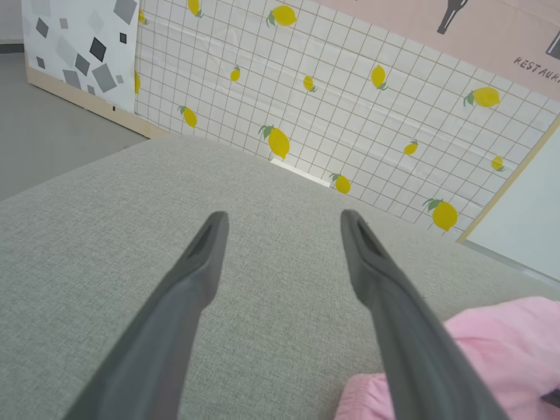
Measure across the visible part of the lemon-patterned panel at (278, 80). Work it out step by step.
Actual span ~ 123.4 cm
Edges: (138, 27), (513, 170)
Span in the image = sqrt((513 - 138)**2 + (170 - 27)**2) = 401 px
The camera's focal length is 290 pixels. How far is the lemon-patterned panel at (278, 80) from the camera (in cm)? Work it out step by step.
Distance from the camera = focal length * actual span / span in the image = 290 * 123.4 / 401 = 89.2 cm
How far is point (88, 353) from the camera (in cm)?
17.2
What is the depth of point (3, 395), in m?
0.14
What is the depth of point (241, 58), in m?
0.88
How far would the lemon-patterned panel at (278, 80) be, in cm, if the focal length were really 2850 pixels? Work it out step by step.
Distance from the camera = focal length * actual span / span in the image = 2850 * 123.4 / 401 = 877.0 cm
